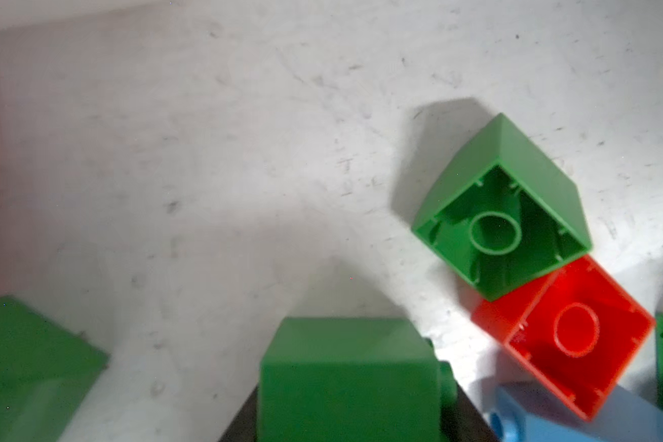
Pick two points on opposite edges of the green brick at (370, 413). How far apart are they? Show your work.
Actual size ≈ 3.8 cm
Edges: (258, 413), (440, 413)
Size in the image = 440 - 258 = 182 px
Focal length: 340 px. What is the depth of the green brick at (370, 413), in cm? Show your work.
Distance from the camera = focal length × actual size / size in the image = 340 × 3.8 / 182 = 7.1 cm
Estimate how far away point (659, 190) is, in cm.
11.7
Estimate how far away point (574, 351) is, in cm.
8.9
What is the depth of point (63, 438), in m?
0.095
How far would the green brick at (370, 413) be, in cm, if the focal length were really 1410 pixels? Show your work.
Distance from the camera = focal length × actual size / size in the image = 1410 × 3.8 / 182 = 29.4 cm
